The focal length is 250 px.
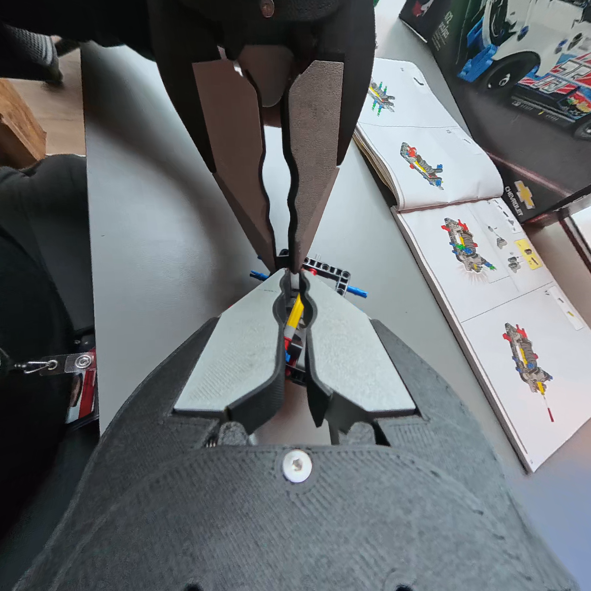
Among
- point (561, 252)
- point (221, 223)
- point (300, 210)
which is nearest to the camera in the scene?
point (300, 210)

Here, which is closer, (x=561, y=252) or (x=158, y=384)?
(x=158, y=384)

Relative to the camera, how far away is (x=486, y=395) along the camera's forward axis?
0.228m

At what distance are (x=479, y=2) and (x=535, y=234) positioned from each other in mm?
347

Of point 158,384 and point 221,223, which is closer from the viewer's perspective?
point 158,384

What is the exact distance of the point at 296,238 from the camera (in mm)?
138

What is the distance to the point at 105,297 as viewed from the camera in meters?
0.164

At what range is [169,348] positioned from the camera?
0.166 m

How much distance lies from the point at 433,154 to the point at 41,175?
47.7 cm

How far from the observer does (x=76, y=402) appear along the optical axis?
0.216 metres

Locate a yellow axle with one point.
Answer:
[294,311]

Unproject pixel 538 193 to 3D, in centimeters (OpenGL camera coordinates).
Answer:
(30.4, 12.8, -31.0)

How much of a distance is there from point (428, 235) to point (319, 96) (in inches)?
8.25

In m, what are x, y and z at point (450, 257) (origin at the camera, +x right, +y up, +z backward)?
(0.166, 0.041, -0.267)

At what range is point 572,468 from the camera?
0.746ft

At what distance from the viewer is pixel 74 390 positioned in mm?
217

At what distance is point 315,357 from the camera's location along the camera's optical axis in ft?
0.260

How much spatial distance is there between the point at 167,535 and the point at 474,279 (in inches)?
12.43
